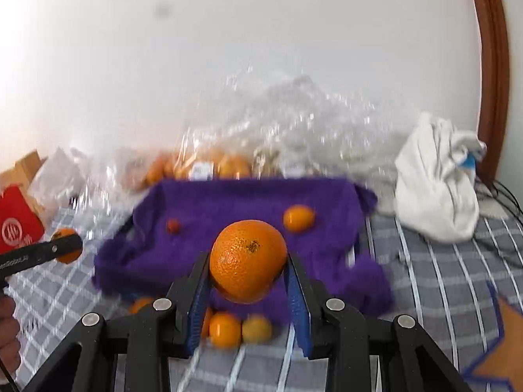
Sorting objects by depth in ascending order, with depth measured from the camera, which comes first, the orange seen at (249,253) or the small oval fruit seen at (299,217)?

the orange

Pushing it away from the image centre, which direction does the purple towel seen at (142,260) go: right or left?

left

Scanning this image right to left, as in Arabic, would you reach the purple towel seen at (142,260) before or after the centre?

after

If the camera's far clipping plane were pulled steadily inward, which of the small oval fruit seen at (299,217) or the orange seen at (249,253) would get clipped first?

the small oval fruit

